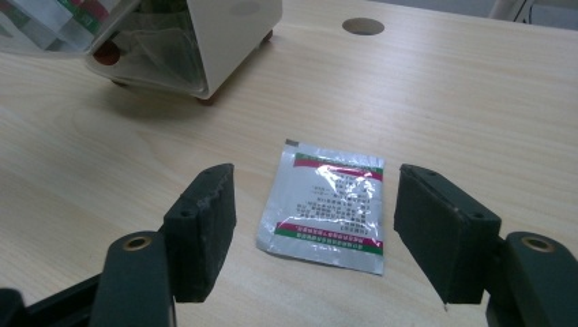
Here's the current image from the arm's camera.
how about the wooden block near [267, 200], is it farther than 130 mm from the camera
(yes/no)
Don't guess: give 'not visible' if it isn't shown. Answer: not visible
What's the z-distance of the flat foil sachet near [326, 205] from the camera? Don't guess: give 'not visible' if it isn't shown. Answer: 173 mm
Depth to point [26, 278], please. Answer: 155 mm
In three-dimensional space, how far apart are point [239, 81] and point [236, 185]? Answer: 121 mm
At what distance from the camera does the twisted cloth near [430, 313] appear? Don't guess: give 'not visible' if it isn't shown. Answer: not visible
